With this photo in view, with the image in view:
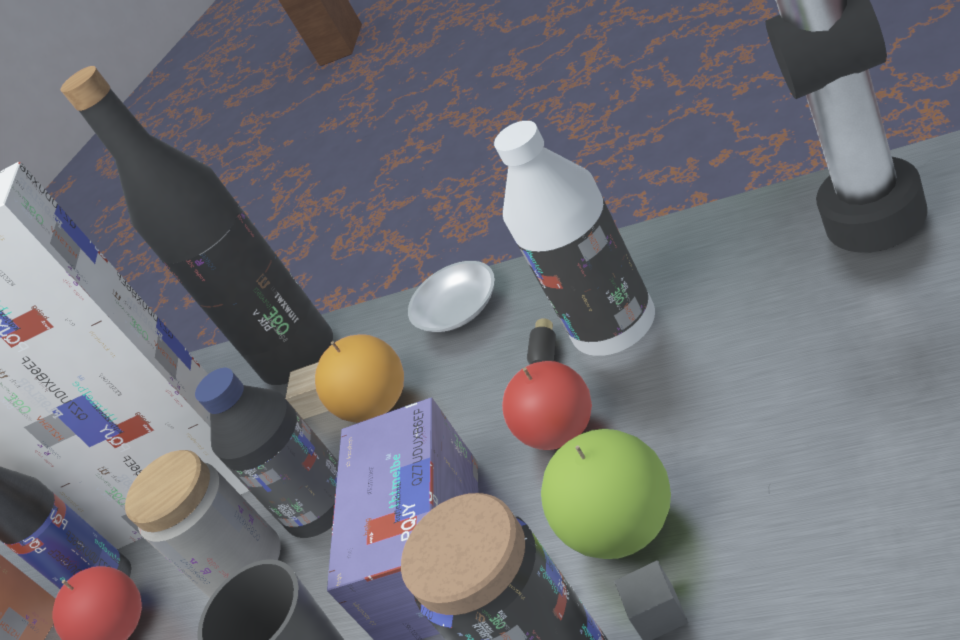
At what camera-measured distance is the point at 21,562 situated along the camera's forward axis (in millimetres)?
947

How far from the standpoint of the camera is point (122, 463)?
33.26 inches

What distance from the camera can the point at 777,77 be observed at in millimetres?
2488

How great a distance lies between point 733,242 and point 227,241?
39.1 centimetres

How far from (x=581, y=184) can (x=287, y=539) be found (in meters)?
0.339

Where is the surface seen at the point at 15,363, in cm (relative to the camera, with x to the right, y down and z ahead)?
(-32.3, 3.0, 77.4)

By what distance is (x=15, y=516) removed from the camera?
0.795m

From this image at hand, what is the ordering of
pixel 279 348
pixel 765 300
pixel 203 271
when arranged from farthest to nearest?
pixel 279 348
pixel 203 271
pixel 765 300

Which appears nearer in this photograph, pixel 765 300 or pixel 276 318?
pixel 765 300

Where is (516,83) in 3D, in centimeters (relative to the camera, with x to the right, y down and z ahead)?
(9.8, -63.5, 298.9)

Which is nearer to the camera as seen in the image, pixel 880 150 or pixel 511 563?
pixel 511 563

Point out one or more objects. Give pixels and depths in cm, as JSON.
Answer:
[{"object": "bottle", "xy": [271, 452], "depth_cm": 75.9}, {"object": "box", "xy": [386, 508], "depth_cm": 69.3}]

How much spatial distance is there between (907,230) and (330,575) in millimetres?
443

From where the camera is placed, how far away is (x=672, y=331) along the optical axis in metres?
0.799

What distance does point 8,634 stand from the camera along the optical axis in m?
0.838

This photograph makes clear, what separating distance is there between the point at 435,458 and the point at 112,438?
0.270 m

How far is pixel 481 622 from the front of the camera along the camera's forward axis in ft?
1.718

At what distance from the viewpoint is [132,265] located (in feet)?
10.602
